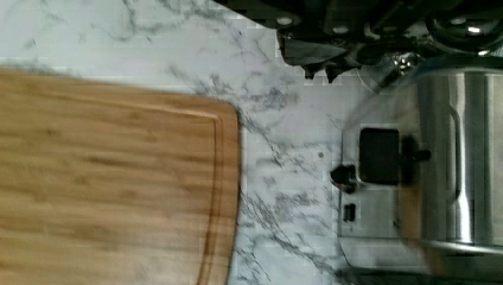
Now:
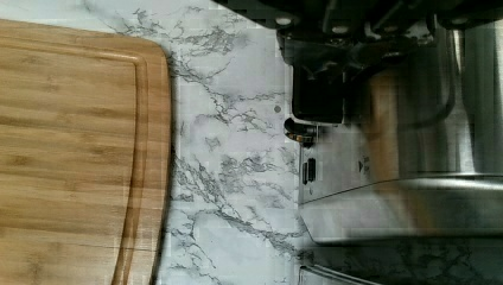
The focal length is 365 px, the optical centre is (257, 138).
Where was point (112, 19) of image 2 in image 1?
[193, 82]
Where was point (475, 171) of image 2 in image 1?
[472, 240]
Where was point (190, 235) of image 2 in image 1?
[251, 254]
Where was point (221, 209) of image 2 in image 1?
[275, 234]
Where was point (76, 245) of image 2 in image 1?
[171, 260]
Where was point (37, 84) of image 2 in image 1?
[140, 135]
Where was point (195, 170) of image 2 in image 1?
[255, 202]
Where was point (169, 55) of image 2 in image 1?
[237, 111]
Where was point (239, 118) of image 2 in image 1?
[290, 162]
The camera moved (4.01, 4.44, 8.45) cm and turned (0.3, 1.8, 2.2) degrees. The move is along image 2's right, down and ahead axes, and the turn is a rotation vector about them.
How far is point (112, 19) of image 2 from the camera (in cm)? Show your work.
Same point in image 1: (193, 82)
Lens distortion: small
With the camera's turn undone = (193, 82) rotated by (-0.3, -1.8, -2.2) degrees = (179, 86)
Parallax in x = 179 − 112 = 67 px
Pixels from centre = 179 − 257 = -78 px
Depth = (focal length × move right − pixels from centre × move ahead) / parallax = (365 × 4.01 − (-78) × 8.45) / 67 = (1463.65 − (-659.1)) / 67 = 2122.75 / 67 = 31.7 cm
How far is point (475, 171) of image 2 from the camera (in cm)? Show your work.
Same point in image 1: (472, 240)
Lens distortion: small
With the camera's turn undone = (472, 240) rotated by (-0.3, -1.8, -2.2) degrees = (461, 232)
Parallax in y = 232 − 171 = 61 px
Pixels from centre = 232 − 138 = 94 px
Depth = (focal length × move down − pixels from centre × move ahead) / parallax = (365 × 4.44 − 94 × 8.45) / 61 = (1620.6 − 794.3) / 61 = 826.3 / 61 = 13.5 cm
